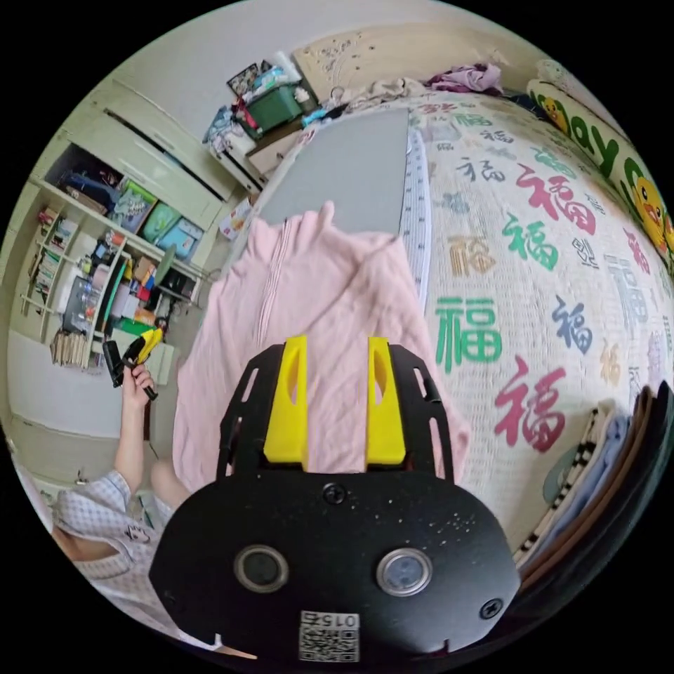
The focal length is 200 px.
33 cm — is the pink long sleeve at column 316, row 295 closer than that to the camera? no
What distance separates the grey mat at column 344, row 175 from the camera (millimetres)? 550 mm
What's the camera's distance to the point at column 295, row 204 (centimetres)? 60.8 cm
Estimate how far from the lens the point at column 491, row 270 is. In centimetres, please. 30.1 cm
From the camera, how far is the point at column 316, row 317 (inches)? 16.4 in
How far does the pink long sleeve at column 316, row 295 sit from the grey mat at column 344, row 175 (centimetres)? 49.2 cm
